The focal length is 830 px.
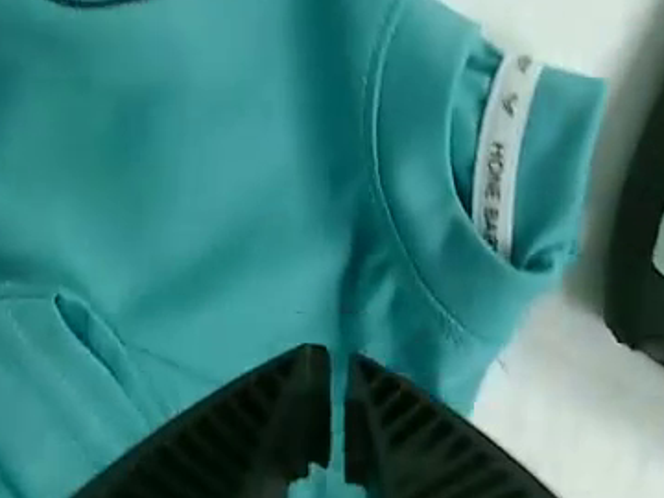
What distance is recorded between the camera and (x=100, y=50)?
21.5 cm

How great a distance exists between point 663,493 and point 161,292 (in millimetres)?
154

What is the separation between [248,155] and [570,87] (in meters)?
0.093

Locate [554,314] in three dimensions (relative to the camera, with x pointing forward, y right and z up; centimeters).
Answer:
(23.8, 6.4, -1.9)

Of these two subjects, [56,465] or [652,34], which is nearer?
[56,465]

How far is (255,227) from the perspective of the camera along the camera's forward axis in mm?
221

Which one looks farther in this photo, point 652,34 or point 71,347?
point 652,34

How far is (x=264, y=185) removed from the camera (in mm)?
223

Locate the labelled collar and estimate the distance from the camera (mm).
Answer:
[497,179], 229 mm

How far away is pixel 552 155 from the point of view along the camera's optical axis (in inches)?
9.09

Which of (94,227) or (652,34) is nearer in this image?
(94,227)

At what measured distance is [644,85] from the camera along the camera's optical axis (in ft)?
0.828

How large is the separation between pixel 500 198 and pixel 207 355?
9.0 centimetres

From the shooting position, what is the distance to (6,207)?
0.681 feet

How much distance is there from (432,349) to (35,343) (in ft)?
0.332

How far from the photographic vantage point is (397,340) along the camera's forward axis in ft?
0.739

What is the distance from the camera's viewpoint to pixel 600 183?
0.805ft

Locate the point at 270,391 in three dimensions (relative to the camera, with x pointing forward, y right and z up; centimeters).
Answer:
(12.1, -0.9, -2.1)
